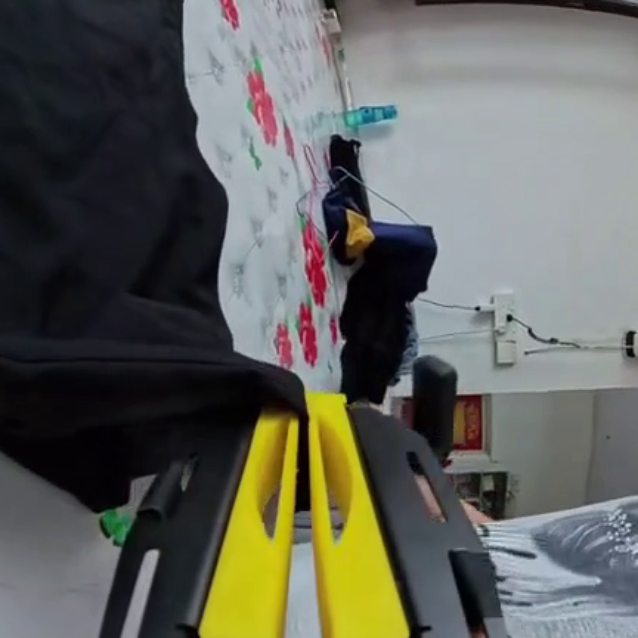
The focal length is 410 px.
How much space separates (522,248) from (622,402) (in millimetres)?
1035

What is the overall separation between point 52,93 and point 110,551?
10.70 inches

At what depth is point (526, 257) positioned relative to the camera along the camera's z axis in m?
1.671

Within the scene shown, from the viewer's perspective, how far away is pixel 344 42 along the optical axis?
182.1 cm

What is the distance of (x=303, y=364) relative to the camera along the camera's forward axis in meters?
0.721

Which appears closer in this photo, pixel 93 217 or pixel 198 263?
pixel 93 217

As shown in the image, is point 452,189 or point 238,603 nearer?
point 238,603

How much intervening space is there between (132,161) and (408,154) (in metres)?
1.711

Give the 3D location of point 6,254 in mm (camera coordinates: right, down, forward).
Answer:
(-148, -37, 167)

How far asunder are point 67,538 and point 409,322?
48.41 inches

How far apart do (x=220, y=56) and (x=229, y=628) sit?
1.939ft

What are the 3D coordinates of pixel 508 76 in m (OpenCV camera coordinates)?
(0.854, -1.148, 1.660)

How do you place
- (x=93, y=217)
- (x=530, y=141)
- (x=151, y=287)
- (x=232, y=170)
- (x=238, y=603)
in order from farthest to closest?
(x=530, y=141) > (x=232, y=170) > (x=151, y=287) > (x=93, y=217) > (x=238, y=603)

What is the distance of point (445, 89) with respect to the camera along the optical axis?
173.1 centimetres

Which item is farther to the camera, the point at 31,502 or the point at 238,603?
the point at 31,502

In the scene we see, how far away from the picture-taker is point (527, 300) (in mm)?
1670

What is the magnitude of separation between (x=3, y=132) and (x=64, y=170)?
0.152 ft

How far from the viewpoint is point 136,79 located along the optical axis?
27.1cm

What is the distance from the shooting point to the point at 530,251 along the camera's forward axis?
65.60 inches

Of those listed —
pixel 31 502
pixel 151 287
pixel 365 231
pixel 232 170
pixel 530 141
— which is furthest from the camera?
pixel 530 141

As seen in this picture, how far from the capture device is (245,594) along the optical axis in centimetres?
6.1

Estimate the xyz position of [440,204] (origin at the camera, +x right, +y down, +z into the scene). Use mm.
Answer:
(521, -506, 1749)

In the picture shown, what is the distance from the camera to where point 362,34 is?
1.799 metres
